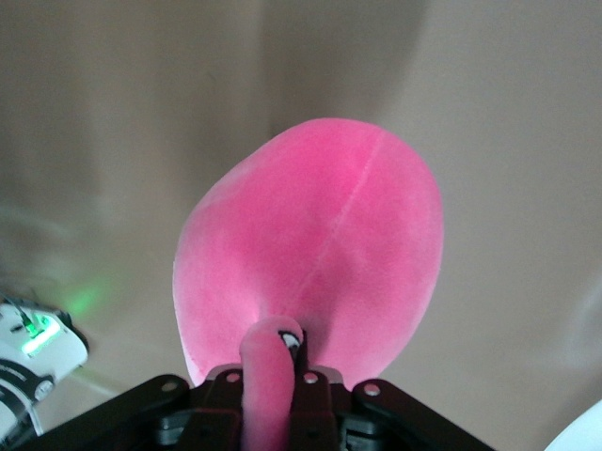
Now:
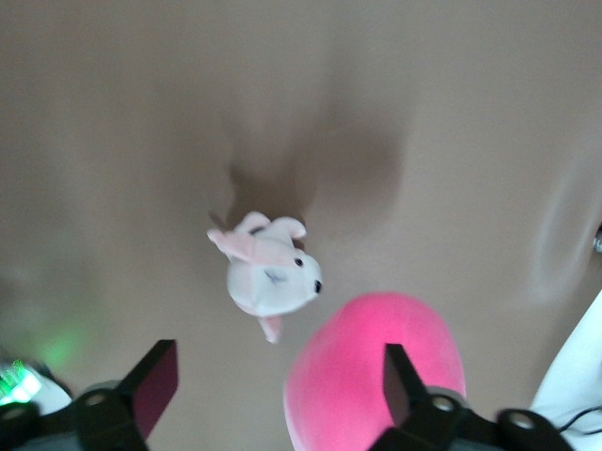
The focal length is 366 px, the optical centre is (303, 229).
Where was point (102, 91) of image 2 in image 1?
[152, 71]
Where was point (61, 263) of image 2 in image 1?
[93, 227]
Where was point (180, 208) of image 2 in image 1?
hidden
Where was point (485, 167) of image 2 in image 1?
[540, 219]
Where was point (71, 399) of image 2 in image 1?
[86, 349]
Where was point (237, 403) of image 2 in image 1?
hidden
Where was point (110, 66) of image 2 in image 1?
[164, 47]
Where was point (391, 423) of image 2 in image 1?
on the gripper
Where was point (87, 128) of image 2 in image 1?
[133, 105]
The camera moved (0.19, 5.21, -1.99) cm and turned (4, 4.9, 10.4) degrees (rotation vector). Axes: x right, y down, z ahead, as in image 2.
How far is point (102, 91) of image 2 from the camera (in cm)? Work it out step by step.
In image 1: (152, 71)
Lens distortion: small
Corrected for the turn = (152, 71) rotated by (-4, -4.9, -10.4) degrees = (94, 127)
Shift in y = 127 - 91 = 36 px
Pixels from centre = 127 - 229 = -102 px
Depth = (focal length × move down - pixels from centre × move ahead) / shift = (366 × 5.21 - (-102) × (-1.99)) / 36 = (1906.86 - 202.98) / 36 = 1703.88 / 36 = 47.3 cm
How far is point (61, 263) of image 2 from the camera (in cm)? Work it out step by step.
In image 1: (93, 227)
Lens distortion: small
Corrected for the turn = (93, 227) rotated by (-4, -4.9, -10.4) degrees = (54, 296)
Shift in y = 296 - 263 = 33 px
Pixels from centre = 296 - 229 = 67 px
Depth = (focal length × move down - pixels from centre × move ahead) / shift = (366 × 5.21 - 67 × (-1.99)) / 33 = (1906.86 - (-133.33)) / 33 = 2040.19 / 33 = 61.8 cm
